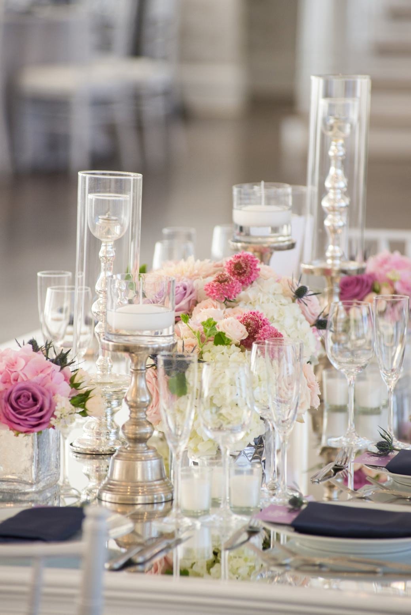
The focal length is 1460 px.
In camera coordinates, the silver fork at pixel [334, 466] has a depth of 2.14 m.
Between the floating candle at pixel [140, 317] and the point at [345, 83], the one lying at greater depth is the point at [345, 83].
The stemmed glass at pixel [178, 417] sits 1.81 m from the camera.
